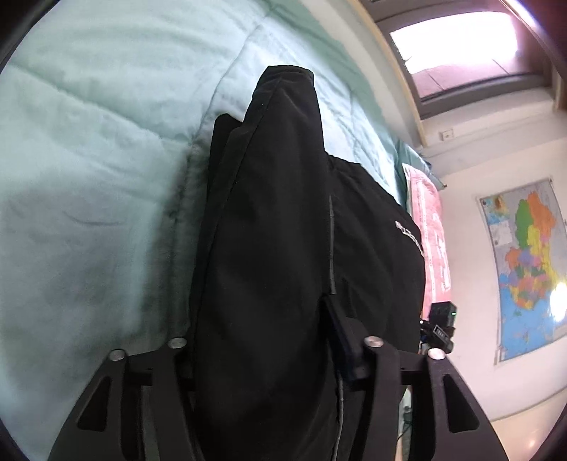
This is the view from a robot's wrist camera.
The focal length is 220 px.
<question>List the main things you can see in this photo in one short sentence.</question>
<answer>There is a black garment on a bed with a pale teal quilted cover, a pink patterned item, a colorful map on the wall, a window, and black gripper fingers.</answer>
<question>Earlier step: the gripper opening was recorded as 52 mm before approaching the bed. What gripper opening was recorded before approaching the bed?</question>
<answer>The recorded gripper opening was 52 mm.</answer>
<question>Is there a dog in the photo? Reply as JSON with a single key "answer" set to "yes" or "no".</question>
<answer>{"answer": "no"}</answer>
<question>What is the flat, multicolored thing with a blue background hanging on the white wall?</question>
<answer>a map</answer>
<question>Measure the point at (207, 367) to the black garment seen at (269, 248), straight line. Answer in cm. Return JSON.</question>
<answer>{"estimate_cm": 5.5}</answer>
